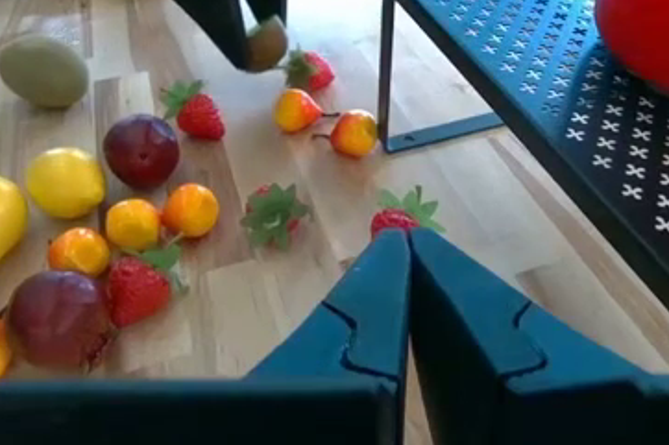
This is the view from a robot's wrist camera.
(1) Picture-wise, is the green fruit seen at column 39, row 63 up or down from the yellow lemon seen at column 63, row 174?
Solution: up
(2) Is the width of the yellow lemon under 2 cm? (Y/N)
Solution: N
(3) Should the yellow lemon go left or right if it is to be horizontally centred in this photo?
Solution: right
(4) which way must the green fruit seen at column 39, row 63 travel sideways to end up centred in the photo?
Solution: right
